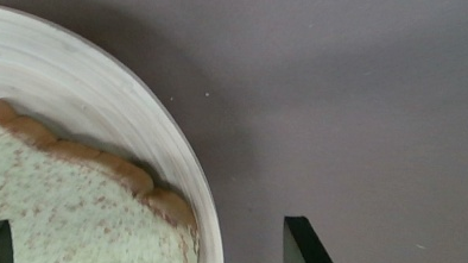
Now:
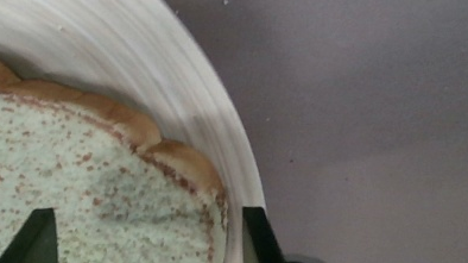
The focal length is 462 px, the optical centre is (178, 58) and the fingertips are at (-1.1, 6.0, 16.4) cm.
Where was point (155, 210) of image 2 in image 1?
[147, 238]
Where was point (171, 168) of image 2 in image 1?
[160, 210]
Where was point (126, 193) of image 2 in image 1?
[128, 225]
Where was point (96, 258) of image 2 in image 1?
out of view
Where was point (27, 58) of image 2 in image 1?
[61, 122]
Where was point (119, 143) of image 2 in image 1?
[124, 191]
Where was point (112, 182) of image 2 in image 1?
[118, 217]
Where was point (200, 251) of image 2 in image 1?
out of view
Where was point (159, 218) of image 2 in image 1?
[151, 244]
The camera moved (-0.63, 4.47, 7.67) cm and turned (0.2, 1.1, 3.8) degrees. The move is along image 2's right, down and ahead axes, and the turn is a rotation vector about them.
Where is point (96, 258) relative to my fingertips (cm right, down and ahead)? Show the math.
Same point in image 1: out of view, so can't triangulate
Estimated depth ≈ 17.7 cm
Right of the camera = (x - centre x) × depth / focal length = (96 - 178) × 17.7 / 462 = -3.1 cm
Down from the camera = (y - centre y) × depth / focal length = (258 - 58) × 17.7 / 462 = 7.7 cm
From the fingertips = (right, down, depth) - fingertips = (-3.1, 7.7, 17.7) - (-1.1, 6.0, 16.4) = (-2.0, 1.7, 1.3) cm
Between the fingers? no
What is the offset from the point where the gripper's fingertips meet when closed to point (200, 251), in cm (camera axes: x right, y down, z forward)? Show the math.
Same point in image 1: out of view, so can't triangulate
Estimated depth ≈ 17.2 cm
Right of the camera = (x - centre x) × depth / focal length = (200 - 178) × 17.2 / 462 = 0.8 cm
Down from the camera = (y - centre y) × depth / focal length = (251 - 58) × 17.2 / 462 = 7.2 cm
From the fingertips = (right, down, depth) - fingertips = (0.8, 7.2, 17.2) - (-1.1, 6.0, 16.4) = (1.9, 1.2, 0.8) cm
Between the fingers? maybe
